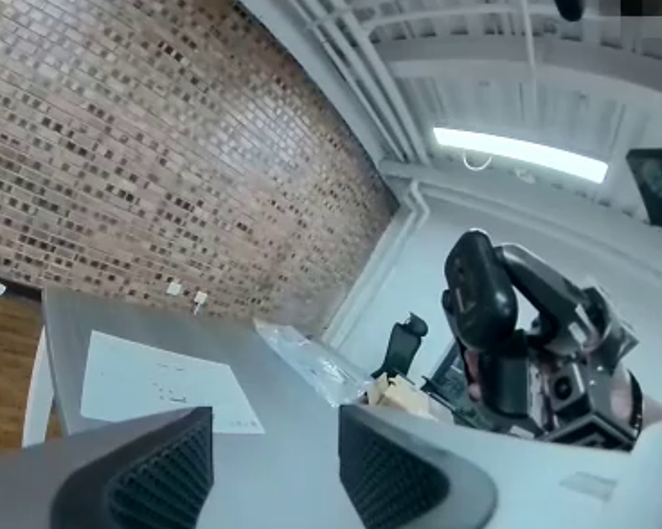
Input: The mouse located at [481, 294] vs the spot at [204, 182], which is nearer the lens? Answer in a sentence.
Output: Between the spot at [204, 182] and the mouse located at [481, 294], the nearer to the camera turns out to be the mouse located at [481, 294].
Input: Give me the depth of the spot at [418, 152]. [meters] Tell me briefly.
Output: The spot at [418, 152] appears at a camera distance of 2.695m.
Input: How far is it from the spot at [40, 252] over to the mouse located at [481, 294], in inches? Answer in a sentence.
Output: The real-world distance between the spot at [40, 252] and the mouse located at [481, 294] is approximately 78.1in.
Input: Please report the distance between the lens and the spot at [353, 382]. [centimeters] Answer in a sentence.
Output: In this image, the depth of the spot at [353, 382] is roughly 95.3cm.
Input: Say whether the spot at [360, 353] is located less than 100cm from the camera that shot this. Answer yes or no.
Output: No.
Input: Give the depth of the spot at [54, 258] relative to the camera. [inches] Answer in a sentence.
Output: The camera sees the spot at [54, 258] at a depth of 44.1in.
